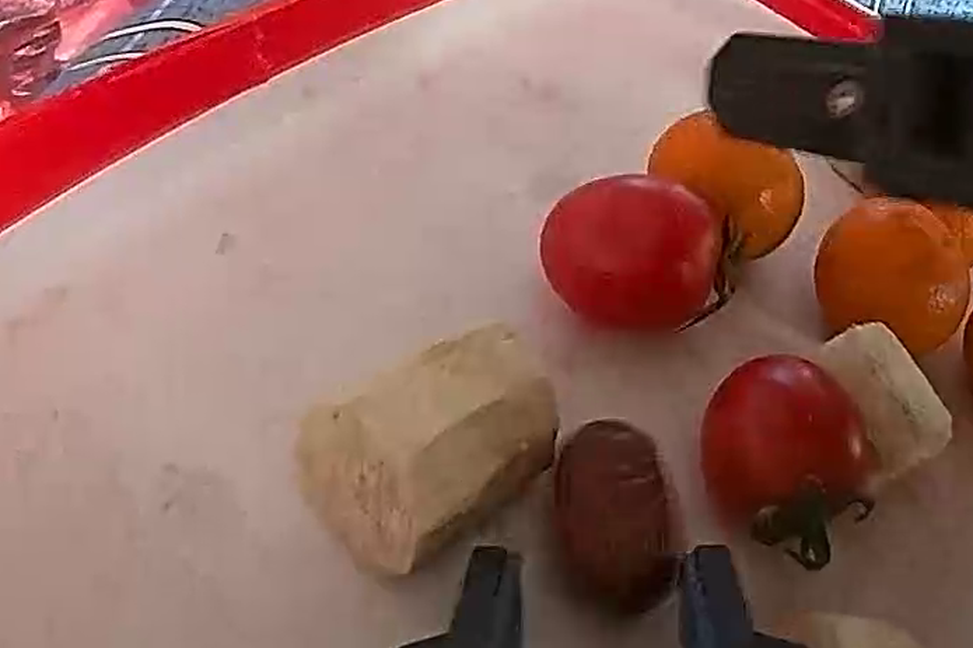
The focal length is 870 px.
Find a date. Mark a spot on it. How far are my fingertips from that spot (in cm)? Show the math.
Where the fingertips would meet: at (596, 575), depth ~ 13.1 cm
Date: at (616, 514), depth ~ 12.8 cm
Ahead = object depth - fingertip depth = 12.8 - 13.1 = -0.3 cm
Right of the fingertips ~ 0.3 cm
Down from the fingertips ~ -1.0 cm
Total distance = sqrt(ahead**2 + right**2 + down**2) = sqrt((-0.3)**2 + 0.3**2 + (-1.0)**2) = 1.1 cm
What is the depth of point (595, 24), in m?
0.246
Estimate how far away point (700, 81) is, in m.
0.241
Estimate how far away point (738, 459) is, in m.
0.137
